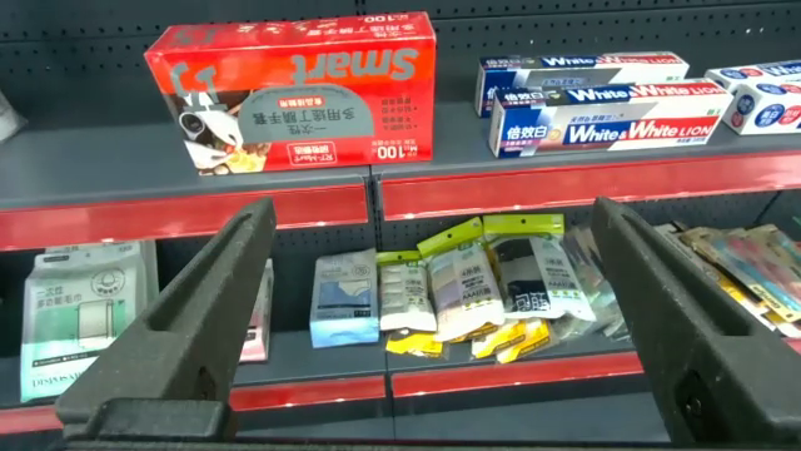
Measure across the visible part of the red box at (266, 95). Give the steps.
Physical span ≈ 23.1 cm
Edges: (168, 101), (433, 86)
Span in pixels = sqrt((433 - 168)^2 + (101 - 86)^2) = 265 px
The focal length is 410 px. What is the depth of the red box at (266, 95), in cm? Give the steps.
Depth = focal length * physical span / span in pixels = 410 * 23.1 / 265 = 35.7 cm
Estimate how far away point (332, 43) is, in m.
0.331
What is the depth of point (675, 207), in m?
0.887
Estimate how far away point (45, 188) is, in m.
0.397
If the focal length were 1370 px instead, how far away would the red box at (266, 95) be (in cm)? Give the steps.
Depth = focal length * physical span / span in pixels = 1370 * 23.1 / 265 = 119.4 cm
